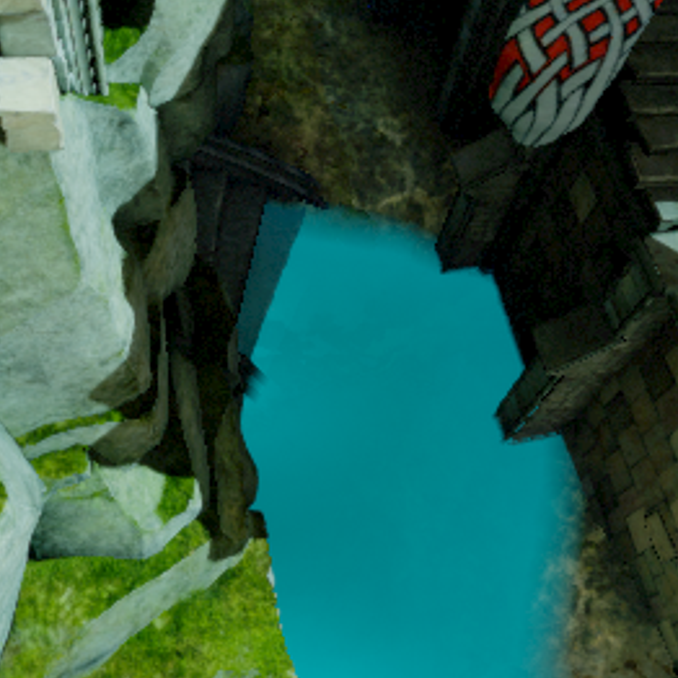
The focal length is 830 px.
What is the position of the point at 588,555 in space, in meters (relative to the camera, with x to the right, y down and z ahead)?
(3.98, 3.30, 13.27)

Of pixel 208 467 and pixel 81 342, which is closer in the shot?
pixel 81 342

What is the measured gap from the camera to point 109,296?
7283mm

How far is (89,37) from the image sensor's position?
6315 mm

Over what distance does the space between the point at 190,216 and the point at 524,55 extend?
4023 mm

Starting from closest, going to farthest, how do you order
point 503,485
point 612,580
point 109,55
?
1. point 109,55
2. point 612,580
3. point 503,485

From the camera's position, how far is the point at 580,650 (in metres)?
12.6

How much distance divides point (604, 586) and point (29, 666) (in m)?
8.09

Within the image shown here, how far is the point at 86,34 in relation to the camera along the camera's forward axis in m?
6.24

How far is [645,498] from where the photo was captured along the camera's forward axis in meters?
11.9

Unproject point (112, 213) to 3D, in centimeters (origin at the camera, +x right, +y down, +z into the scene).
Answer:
(-210, -124, 799)

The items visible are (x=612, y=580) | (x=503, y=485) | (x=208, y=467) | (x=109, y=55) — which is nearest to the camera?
(x=109, y=55)

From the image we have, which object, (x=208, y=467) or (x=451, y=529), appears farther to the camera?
(x=451, y=529)

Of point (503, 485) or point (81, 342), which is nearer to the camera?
point (81, 342)

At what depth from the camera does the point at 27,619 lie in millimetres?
8957

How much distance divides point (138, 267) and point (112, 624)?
3.67m

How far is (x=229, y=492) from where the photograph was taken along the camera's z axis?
33.0 ft

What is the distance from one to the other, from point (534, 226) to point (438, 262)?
2.58 metres

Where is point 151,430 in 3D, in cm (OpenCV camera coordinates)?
(-175, 81, 845)

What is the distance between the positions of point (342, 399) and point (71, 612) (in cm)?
654

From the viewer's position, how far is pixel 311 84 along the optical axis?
53.0 ft

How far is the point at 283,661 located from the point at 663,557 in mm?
5409

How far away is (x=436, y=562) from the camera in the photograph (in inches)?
531
